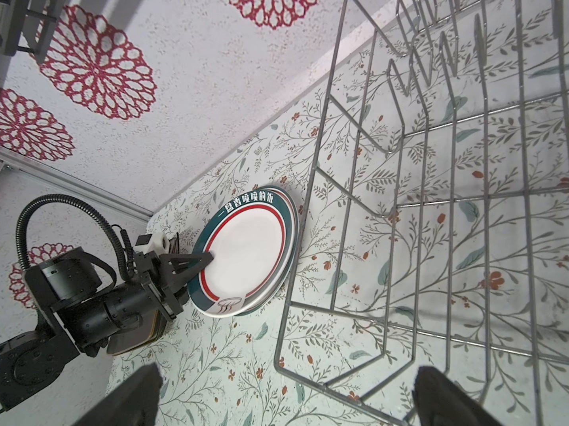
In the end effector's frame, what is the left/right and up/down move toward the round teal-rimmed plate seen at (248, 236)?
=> It's 0.062 m left and 0.115 m down.
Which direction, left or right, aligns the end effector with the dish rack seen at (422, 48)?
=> Going by the photo, right.
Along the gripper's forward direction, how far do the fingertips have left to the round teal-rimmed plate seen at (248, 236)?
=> Still 0.325 m.
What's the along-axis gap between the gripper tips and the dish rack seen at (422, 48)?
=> The dish rack seen at (422, 48): 0.359 m.
